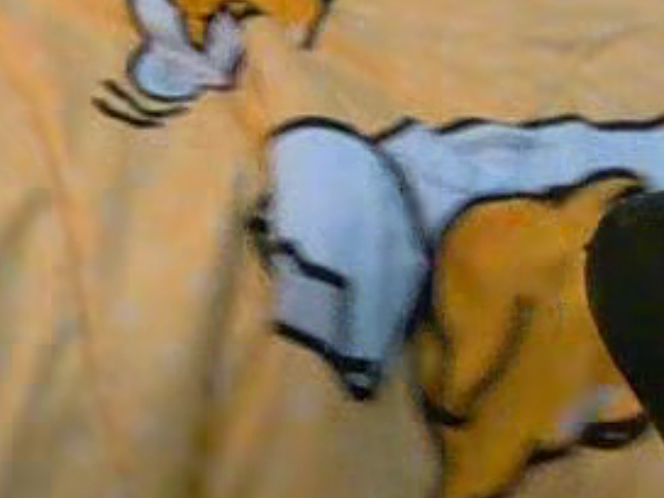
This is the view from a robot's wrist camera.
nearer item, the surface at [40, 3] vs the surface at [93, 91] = surface at [93, 91]
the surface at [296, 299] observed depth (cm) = 39.3
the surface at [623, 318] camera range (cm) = 10.4
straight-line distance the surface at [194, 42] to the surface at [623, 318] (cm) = 40.5
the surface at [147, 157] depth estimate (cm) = 42.1
